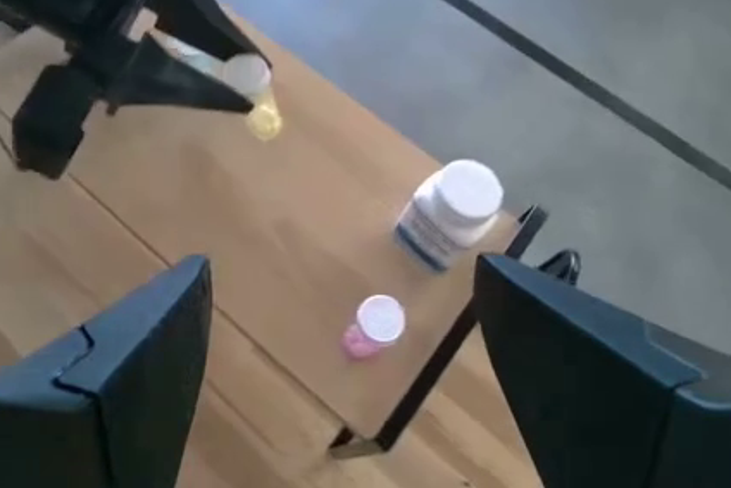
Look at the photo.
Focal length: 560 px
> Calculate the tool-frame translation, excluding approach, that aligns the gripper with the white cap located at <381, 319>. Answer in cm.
Right: 3.5 cm, down: 12.7 cm.
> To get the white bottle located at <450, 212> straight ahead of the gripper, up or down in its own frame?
Down.
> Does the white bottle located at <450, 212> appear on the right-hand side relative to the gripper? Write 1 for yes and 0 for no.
1
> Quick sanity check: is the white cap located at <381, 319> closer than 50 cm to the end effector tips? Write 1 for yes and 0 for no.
1
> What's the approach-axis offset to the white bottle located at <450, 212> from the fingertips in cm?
20.4 cm.
